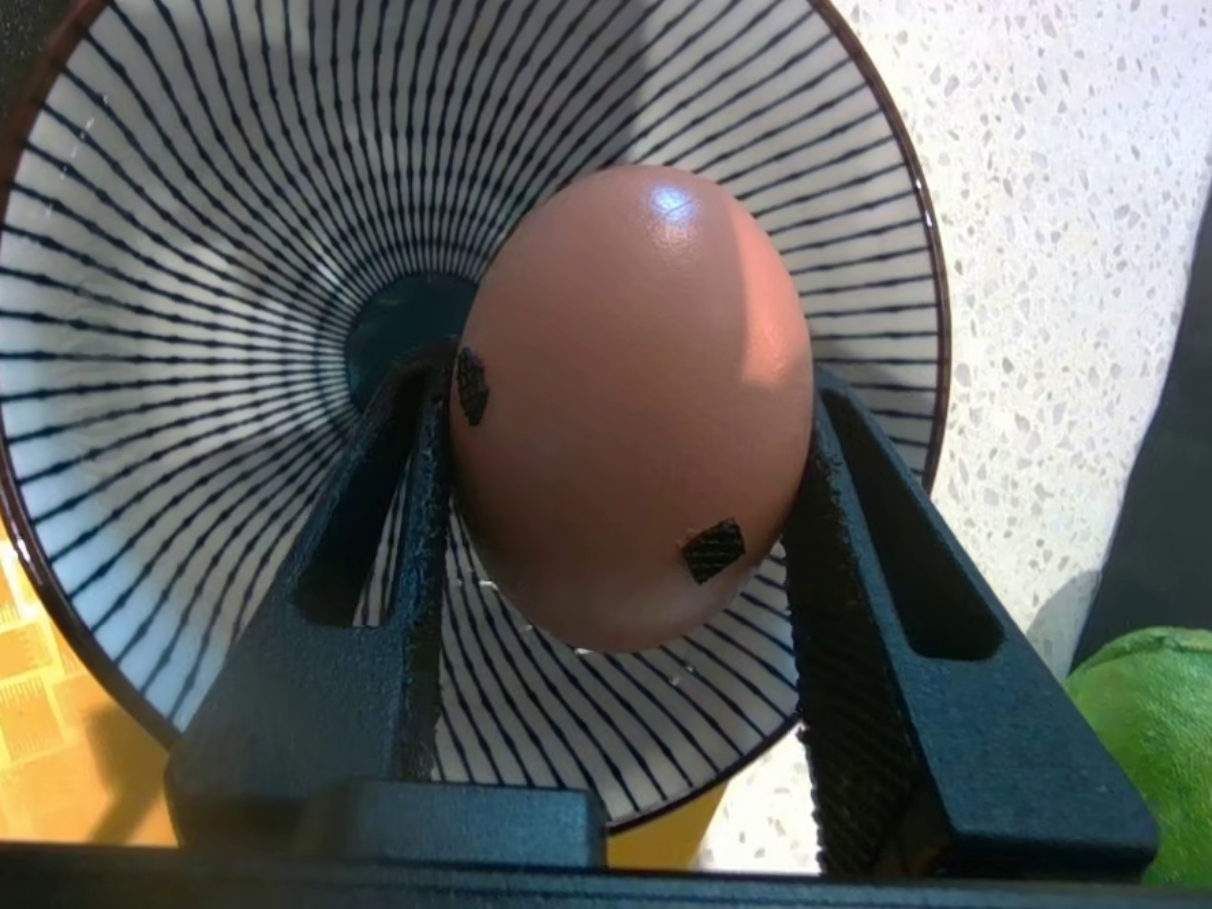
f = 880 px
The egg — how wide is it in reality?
It's about 40 mm across.
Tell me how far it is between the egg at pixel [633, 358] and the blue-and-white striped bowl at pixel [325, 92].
My estimate is 57 mm.
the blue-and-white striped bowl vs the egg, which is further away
The more distant is the blue-and-white striped bowl.
